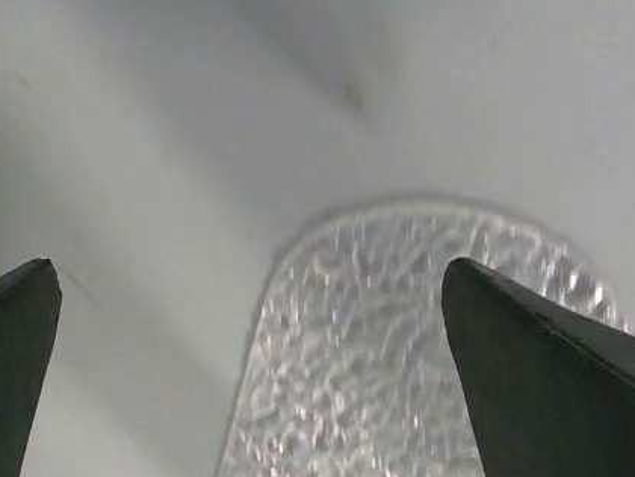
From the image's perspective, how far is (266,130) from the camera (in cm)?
19.1

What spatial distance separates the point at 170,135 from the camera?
0.667 ft

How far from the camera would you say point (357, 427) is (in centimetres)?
23.7

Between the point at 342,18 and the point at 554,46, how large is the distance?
2.04 inches

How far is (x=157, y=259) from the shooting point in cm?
23.1

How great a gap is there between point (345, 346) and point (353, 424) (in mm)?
34

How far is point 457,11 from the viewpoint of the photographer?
15.8 cm

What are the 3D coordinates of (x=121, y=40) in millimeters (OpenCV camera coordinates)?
(-61, -61, 192)

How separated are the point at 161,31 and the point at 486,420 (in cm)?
13.6

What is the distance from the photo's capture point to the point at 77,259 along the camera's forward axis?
0.24m

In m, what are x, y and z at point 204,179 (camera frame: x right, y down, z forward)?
(-0.037, -0.019, 0.207)

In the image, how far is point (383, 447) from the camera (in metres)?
0.24

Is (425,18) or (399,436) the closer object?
(425,18)

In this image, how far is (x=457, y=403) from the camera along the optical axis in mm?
216

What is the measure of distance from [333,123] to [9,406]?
0.362 feet

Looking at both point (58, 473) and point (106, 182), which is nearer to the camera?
point (106, 182)

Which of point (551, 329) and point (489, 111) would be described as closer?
point (551, 329)

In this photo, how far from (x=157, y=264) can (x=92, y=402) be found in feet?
0.30

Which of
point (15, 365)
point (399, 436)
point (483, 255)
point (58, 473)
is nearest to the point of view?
point (15, 365)

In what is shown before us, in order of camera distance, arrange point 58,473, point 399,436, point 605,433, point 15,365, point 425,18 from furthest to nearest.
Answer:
1. point 58,473
2. point 399,436
3. point 425,18
4. point 15,365
5. point 605,433

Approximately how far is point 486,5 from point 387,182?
5.4 cm

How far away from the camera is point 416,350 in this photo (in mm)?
212

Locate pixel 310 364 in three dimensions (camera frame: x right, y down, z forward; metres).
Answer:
(-0.003, 0.043, 0.230)
